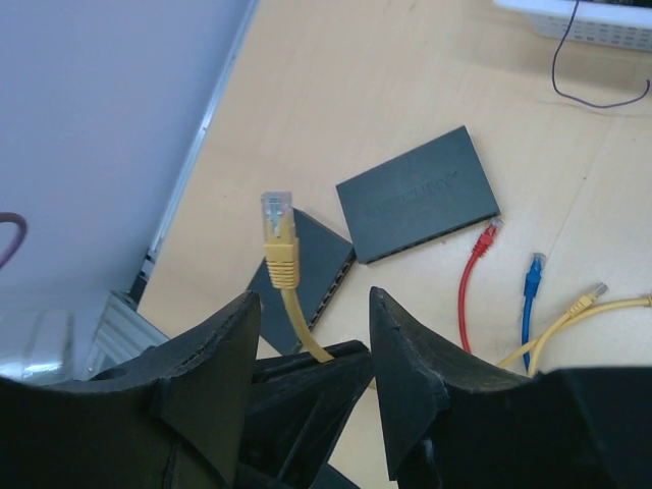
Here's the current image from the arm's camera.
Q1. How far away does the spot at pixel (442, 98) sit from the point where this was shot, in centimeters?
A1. Somewhere near 45.7 cm.

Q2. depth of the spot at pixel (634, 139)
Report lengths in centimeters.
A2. Its depth is about 36.9 cm.

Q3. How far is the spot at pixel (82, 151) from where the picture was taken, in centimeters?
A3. 54.2 cm from the camera.

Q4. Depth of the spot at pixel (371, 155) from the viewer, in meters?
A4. I'd say 0.488 m.

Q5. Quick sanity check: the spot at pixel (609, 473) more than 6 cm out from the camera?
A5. nope

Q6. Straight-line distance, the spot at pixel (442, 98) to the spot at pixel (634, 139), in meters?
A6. About 0.190 m, straight-line.

